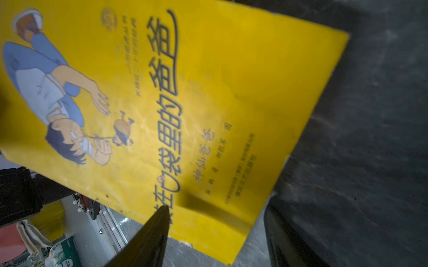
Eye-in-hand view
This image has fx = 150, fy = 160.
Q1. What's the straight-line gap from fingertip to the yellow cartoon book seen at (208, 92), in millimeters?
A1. 70

